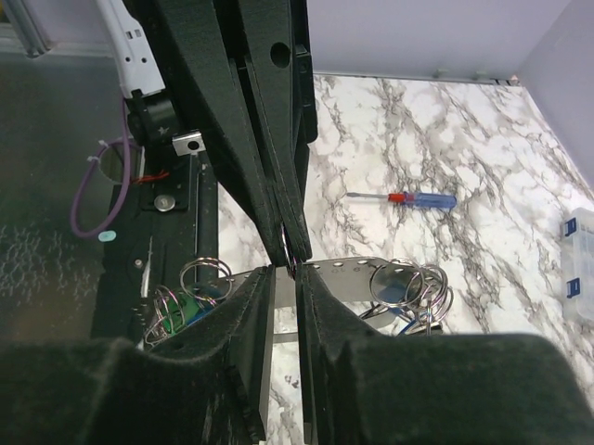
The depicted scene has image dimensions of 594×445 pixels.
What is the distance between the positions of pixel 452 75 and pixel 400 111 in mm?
247

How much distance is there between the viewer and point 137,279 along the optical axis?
48.8 centimetres

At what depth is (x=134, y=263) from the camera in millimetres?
498

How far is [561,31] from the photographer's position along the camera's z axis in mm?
764

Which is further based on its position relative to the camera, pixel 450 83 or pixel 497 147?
pixel 450 83

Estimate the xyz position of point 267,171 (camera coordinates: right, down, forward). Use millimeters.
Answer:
(-13, -21, 147)

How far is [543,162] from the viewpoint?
72.3cm

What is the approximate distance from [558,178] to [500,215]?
0.605 feet

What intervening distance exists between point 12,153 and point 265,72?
0.604 m

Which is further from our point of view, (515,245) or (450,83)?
(450,83)

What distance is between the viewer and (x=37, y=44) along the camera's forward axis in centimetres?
65.9

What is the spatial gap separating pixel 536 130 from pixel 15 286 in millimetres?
968

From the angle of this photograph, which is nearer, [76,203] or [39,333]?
[39,333]

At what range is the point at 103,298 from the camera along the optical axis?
0.469m

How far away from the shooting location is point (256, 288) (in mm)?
114

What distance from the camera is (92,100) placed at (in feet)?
2.074

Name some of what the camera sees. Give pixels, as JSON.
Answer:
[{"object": "green tag", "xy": [189, 313]}]

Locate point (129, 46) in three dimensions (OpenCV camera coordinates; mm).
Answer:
(-202, -212, 427)
